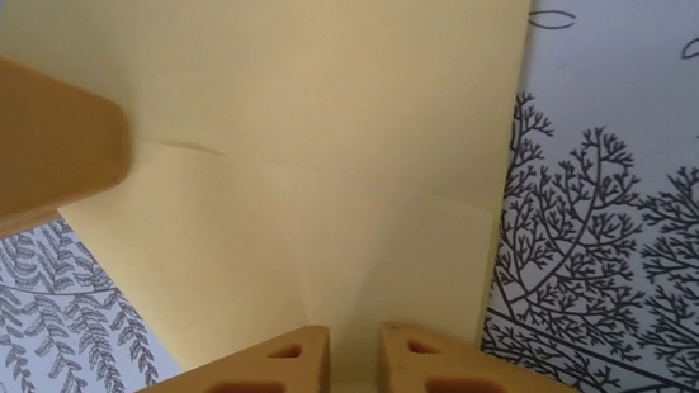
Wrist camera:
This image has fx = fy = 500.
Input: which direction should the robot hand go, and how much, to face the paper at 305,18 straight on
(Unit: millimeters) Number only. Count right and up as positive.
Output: -10, 56
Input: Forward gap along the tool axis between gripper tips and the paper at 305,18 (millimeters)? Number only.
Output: 29
